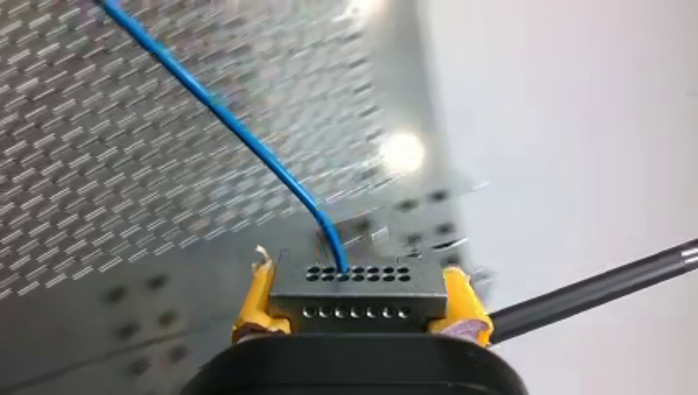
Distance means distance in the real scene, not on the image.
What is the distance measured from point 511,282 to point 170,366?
1.059 feet

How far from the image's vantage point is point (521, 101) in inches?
18.05

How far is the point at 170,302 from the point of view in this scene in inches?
15.66

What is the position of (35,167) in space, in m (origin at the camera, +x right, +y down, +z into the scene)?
(-0.233, -0.033, 0.368)

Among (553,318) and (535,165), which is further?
(553,318)

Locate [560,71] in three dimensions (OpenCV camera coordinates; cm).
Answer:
(19.6, -13.1, 46.5)

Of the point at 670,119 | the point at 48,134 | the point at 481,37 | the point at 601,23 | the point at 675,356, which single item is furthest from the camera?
the point at 675,356

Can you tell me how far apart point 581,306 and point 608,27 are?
0.905 ft

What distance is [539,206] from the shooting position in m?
0.48

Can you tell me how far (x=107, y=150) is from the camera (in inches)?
14.84

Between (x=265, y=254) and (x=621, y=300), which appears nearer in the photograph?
(x=265, y=254)

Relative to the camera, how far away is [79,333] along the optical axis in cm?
38.6

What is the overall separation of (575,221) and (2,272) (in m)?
0.50

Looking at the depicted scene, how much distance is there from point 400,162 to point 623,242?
270mm

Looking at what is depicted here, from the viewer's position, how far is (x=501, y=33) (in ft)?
1.44

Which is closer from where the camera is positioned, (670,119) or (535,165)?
(535,165)

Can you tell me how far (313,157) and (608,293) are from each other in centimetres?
34.1

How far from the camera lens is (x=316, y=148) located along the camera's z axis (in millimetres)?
409

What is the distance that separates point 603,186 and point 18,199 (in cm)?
51.7

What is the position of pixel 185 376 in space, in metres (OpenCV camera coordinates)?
(-0.135, 0.134, 0.406)

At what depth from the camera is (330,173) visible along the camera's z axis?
41.4 cm

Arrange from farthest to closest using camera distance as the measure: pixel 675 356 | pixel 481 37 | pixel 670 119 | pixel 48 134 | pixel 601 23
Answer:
pixel 675 356 → pixel 670 119 → pixel 601 23 → pixel 481 37 → pixel 48 134

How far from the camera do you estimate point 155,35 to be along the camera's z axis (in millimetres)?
375
